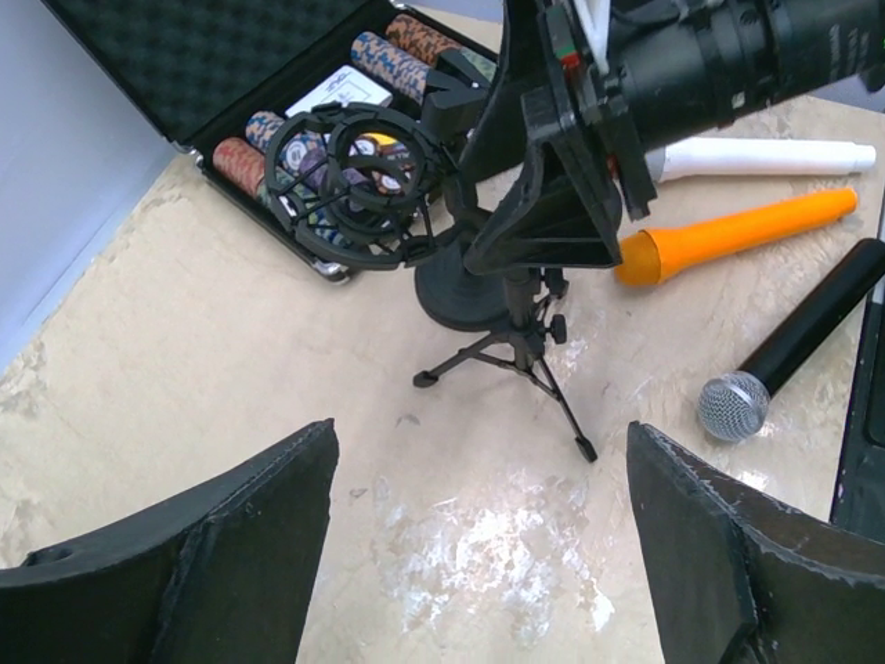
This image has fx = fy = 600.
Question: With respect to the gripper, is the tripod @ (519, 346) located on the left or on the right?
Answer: right

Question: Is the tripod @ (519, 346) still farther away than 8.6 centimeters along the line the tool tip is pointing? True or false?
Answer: true

